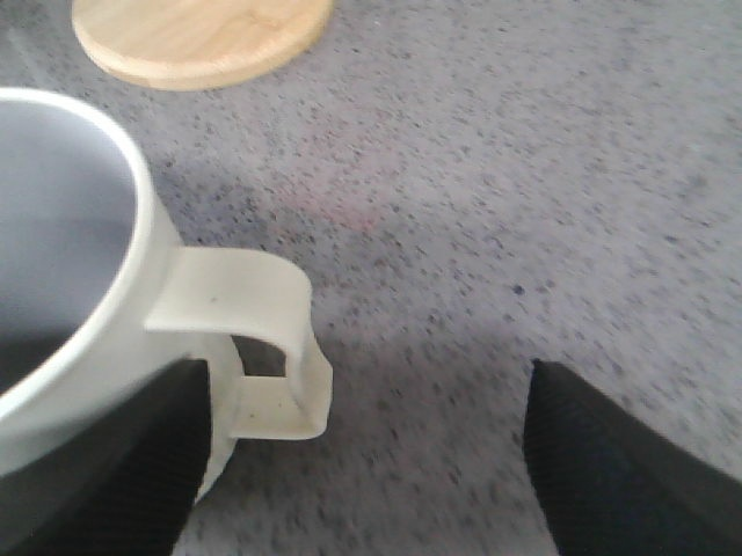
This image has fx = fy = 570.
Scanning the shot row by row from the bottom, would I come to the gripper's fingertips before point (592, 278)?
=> Yes.
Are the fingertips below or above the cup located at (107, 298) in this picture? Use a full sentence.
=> In the picture, the fingertips are below the cup located at (107, 298).
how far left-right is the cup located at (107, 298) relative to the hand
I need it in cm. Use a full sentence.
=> Measured left/right from the fingertips, the cup located at (107, 298) sits 4.5 cm to the left.
